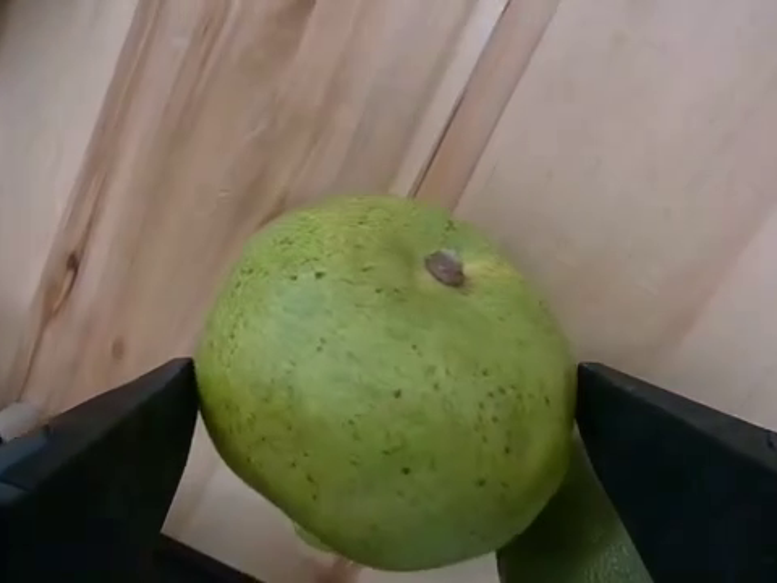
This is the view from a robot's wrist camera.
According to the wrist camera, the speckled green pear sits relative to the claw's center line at 1.9 centimeters up.
